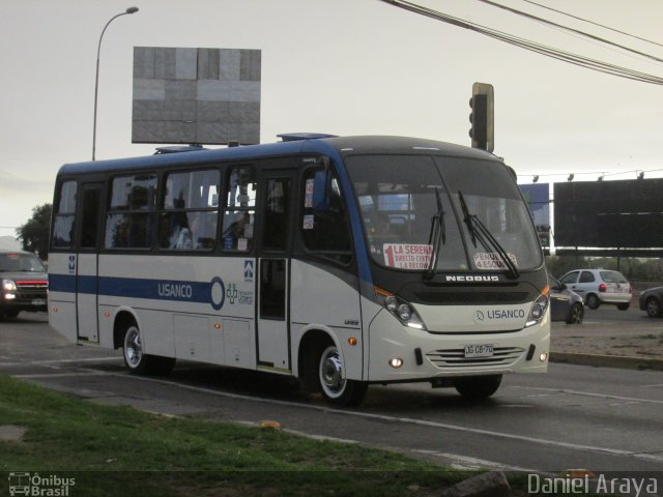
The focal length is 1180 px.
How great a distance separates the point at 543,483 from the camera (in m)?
7.56

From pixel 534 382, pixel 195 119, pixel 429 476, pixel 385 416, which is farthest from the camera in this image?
pixel 195 119

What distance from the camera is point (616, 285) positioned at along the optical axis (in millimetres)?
44906

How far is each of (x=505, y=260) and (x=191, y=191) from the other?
4840 millimetres

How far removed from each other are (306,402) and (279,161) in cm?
292

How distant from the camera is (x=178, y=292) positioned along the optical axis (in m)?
16.0

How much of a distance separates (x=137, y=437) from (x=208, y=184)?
660 centimetres

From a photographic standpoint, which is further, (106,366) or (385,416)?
(106,366)

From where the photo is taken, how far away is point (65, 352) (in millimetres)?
20781

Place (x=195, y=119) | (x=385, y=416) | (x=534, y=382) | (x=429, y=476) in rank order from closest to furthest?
(x=429, y=476) < (x=385, y=416) < (x=534, y=382) < (x=195, y=119)

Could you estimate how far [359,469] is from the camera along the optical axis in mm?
8227

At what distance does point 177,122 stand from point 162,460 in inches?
1796

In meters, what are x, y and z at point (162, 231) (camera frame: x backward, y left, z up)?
(-16.50, 2.36, 0.24)

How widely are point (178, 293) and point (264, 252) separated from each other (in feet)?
7.07

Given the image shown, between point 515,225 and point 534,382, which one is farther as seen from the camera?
point 534,382

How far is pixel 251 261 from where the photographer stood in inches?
573

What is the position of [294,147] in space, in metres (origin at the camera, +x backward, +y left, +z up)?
(-14.11, 0.44, 1.20)

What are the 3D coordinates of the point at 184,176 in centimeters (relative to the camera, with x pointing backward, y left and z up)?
(-1619, 201, 99)

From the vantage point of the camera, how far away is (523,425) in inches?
460

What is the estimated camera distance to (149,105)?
5262 cm

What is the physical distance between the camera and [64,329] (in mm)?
18781

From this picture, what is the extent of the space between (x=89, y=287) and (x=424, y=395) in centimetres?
613
